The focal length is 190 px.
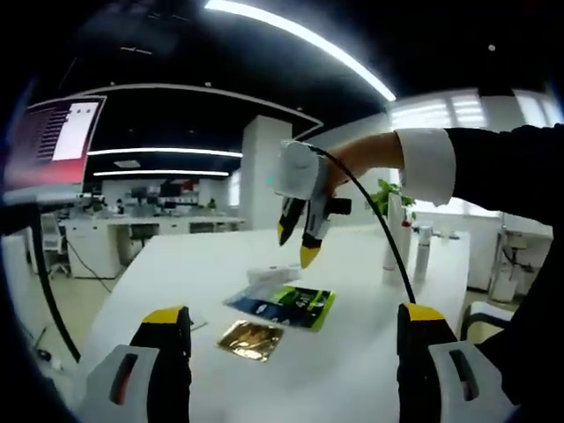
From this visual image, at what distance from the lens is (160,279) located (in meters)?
0.318

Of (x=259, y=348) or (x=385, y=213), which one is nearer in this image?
(x=259, y=348)

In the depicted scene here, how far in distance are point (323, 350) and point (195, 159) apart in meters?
5.956

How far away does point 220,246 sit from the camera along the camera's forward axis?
69.8 centimetres

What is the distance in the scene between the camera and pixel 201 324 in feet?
0.654

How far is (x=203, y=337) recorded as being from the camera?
0.173 m

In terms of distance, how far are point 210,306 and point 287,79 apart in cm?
284.8

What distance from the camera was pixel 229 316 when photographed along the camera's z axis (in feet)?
0.755

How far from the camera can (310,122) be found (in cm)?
328.8

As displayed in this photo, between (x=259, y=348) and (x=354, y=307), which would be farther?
(x=354, y=307)

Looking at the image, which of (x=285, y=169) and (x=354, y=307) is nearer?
(x=285, y=169)

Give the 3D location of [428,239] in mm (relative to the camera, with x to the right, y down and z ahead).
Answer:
(296, 35, 320)

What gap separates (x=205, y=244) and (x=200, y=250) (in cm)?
11.7

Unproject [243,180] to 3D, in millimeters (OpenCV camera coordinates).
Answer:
(-840, -757, 3198)

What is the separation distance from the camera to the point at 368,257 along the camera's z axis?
563 millimetres

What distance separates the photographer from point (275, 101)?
8.245ft

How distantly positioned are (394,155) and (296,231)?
1067mm

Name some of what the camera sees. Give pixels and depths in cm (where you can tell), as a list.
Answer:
- potted plant (381, 196): 112.9 cm
- sleeve (493, 167)
